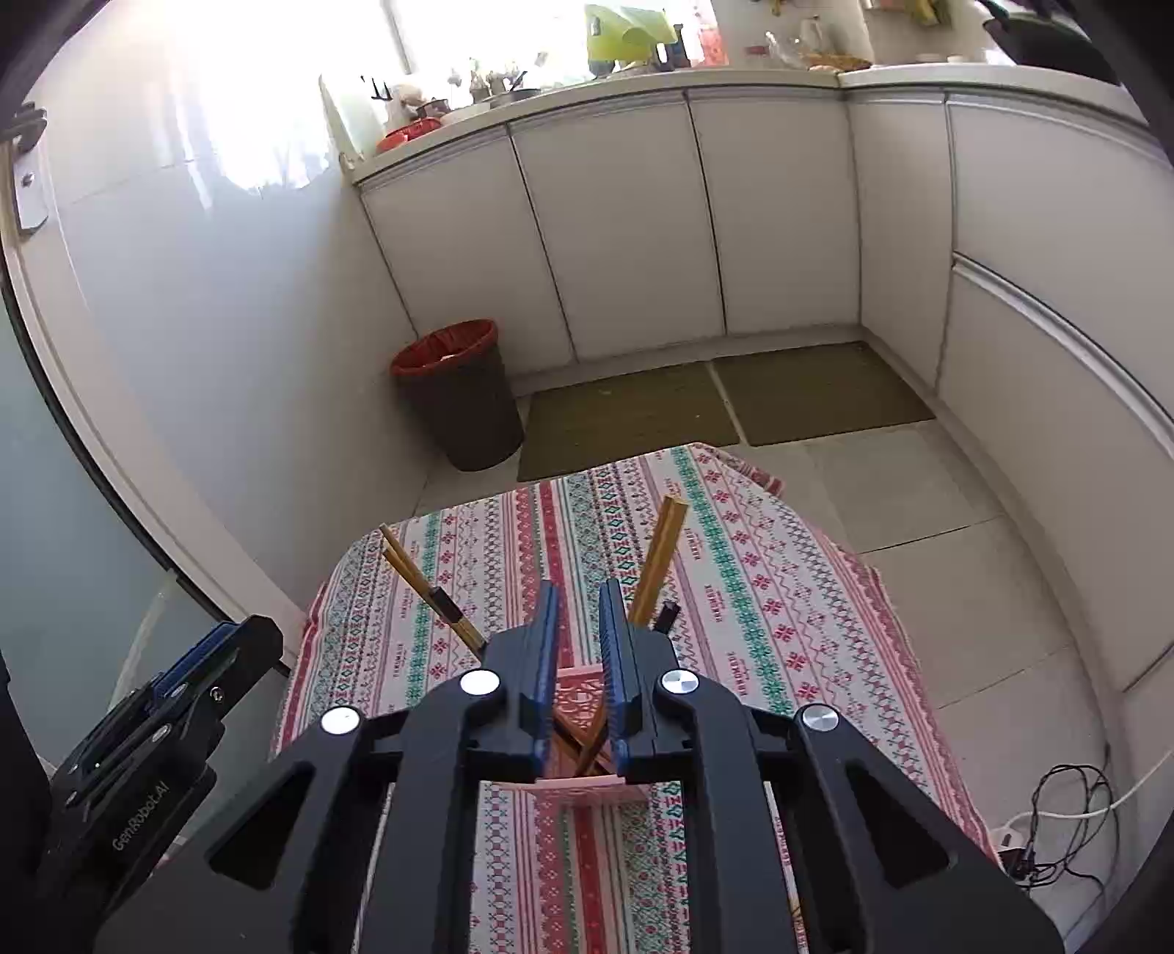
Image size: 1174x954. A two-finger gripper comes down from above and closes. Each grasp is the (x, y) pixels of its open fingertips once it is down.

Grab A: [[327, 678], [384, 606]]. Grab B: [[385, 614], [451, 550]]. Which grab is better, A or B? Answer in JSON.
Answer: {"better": "B", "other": "misses"}

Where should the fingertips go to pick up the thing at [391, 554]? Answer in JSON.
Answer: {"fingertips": [[406, 611], [447, 572]]}

